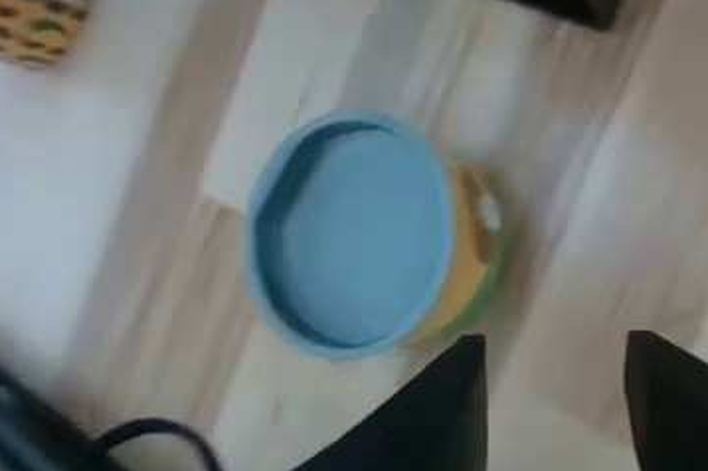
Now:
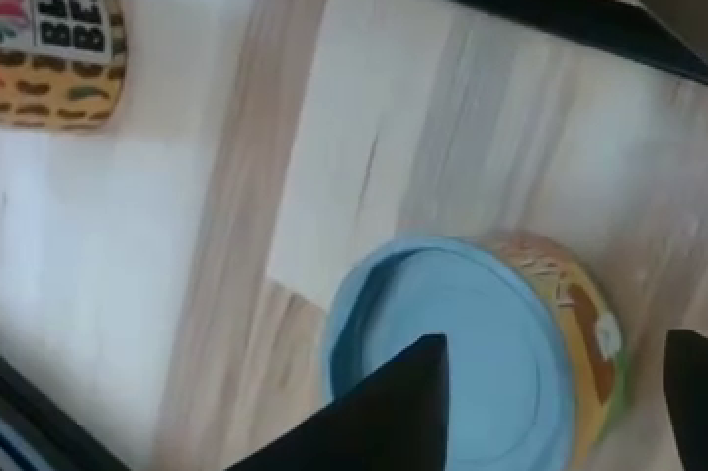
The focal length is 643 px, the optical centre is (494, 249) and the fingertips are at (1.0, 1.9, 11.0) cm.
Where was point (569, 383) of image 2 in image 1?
[452, 225]
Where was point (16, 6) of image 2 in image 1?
out of view
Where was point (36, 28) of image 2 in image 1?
out of view
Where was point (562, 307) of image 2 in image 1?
[456, 178]
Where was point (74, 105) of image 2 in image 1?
[34, 36]
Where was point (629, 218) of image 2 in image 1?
[513, 130]
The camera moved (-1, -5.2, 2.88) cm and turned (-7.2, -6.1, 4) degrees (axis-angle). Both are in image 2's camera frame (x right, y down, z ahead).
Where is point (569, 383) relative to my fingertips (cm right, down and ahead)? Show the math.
Same point in image 1: (452, 225)
Lens distortion: small
Without the rotation = (452, 225) rotated by (7.2, 6.1, -4) degrees = (516, 144)
Shift in y = 144 − 383 = -239 px
Pixels from centre = 144 − 249 = -105 px
Depth = (focal length × move down − pixels from centre × move ahead) / shift = (643 × (-5.2) − (-105) × 2.88) / (-239) = (-3343.6 − (-302.4)) / (-239) = -3041.2 / (-239) = 12.7 cm
Right of the camera = (x − centre x) × depth / focal length = (569 − 494) × 12.7 / 643 = 1.5 cm
Down from the camera = (y − centre y) × depth / focal length = (383 − 249) × 12.7 / 643 = 2.6 cm
Offset = (right, down, depth) − fingertips = (1.5, 2.6, 12.7) − (1.0, 1.9, 11.0) = (0.5, 0.7, 1.7) cm
Between the fingers? maybe
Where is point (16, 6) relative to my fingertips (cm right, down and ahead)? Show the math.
Same point in image 1: out of view, so can't triangulate
Estimated depth ≈ 20.1 cm
Right of the camera ≈ -15.2 cm
Down from the camera ≈ -7.7 cm
Offset = (right, down, depth) − fingertips = (-15.2, -7.7, 20.1) − (1.0, 1.9, 11.0) = (-16.2, -9.6, 9.1) cm
Between the fingers? no
